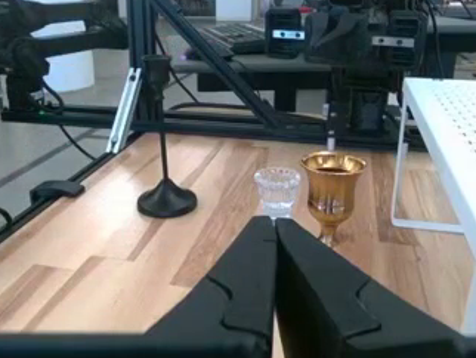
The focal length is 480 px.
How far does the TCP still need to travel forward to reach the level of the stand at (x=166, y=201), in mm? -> Estimated 387 millimeters.
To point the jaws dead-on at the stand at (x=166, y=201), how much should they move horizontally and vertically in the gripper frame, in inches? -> You'd move 3.3 inches to the left and 7.0 inches down.
